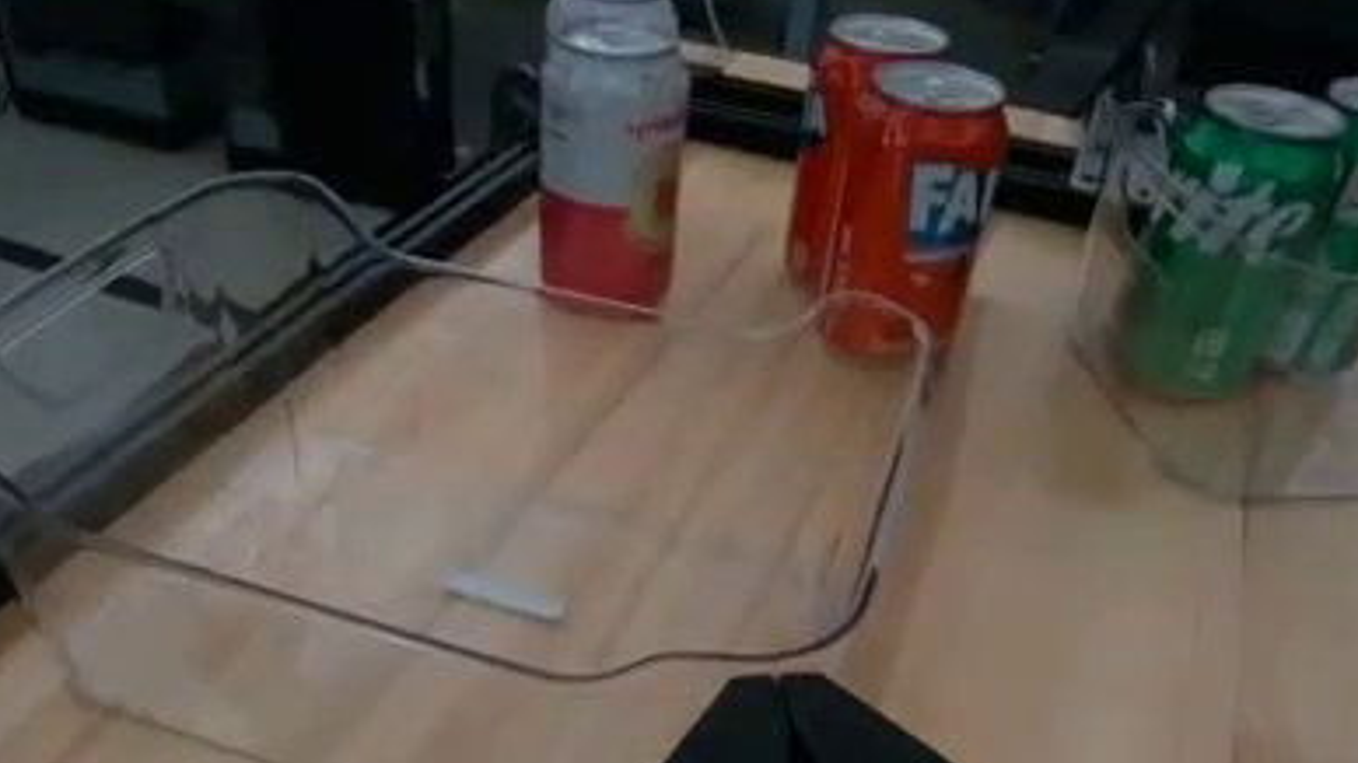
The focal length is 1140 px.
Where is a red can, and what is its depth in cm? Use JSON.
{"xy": [873, 40], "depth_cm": 50.3}
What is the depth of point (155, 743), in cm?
33.4
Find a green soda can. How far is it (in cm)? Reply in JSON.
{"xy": [1230, 243], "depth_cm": 45.5}
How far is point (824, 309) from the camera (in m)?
0.540
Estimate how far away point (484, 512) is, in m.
0.425
